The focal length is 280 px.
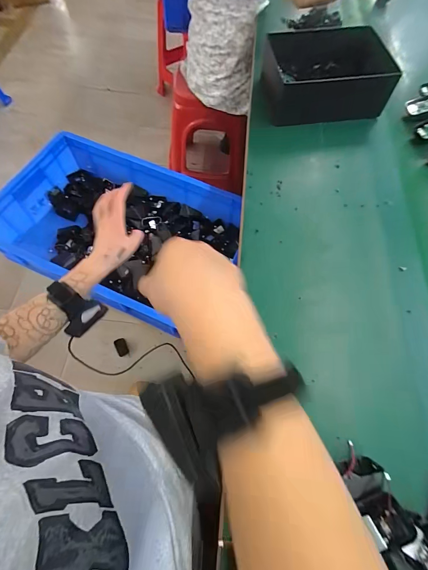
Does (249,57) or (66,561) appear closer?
(66,561)

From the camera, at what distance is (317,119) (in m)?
0.619

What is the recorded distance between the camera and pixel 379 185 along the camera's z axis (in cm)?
53.6

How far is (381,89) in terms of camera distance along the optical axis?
1.826ft

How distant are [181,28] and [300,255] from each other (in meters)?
1.319

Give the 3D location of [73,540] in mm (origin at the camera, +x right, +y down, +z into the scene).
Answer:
(-88, 160, 173)

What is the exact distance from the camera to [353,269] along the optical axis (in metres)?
0.457

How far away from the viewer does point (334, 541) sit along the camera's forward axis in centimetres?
12.2

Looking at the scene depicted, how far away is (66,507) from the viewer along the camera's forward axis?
0.581ft

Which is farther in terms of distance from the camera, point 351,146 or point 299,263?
point 351,146

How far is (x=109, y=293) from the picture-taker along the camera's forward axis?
0.608m

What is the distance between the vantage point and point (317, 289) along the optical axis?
44.2 centimetres

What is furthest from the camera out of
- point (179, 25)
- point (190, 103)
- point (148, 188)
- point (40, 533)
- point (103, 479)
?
point (179, 25)

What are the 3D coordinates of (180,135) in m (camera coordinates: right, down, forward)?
(-0.146, -0.649, 1.208)

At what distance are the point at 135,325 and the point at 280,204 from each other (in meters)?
0.819

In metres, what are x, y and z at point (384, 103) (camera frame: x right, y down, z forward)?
(0.357, -0.382, 0.584)

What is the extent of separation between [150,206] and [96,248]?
0.418 m

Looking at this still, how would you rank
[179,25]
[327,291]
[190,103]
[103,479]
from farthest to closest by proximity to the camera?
[179,25] > [190,103] > [327,291] > [103,479]

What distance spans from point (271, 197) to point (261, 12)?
0.693 m

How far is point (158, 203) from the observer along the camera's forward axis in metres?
0.874

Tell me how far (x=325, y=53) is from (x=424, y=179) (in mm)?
365

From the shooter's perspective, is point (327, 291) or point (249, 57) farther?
point (249, 57)

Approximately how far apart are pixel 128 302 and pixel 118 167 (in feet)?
1.528
